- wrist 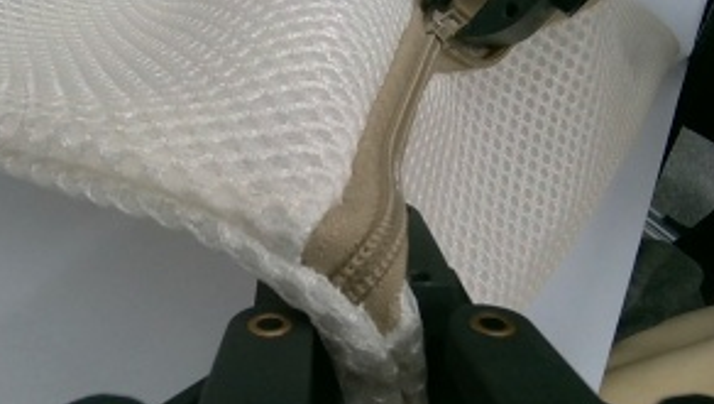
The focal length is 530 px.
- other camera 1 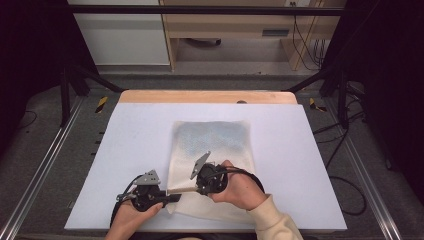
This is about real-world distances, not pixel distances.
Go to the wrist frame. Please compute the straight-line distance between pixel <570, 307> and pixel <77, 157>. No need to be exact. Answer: around 163 mm
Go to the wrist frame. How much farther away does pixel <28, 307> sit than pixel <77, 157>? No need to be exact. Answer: around 32 mm
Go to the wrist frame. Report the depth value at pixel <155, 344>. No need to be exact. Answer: around 117 mm
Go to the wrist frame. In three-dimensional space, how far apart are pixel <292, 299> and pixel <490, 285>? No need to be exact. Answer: around 91 mm
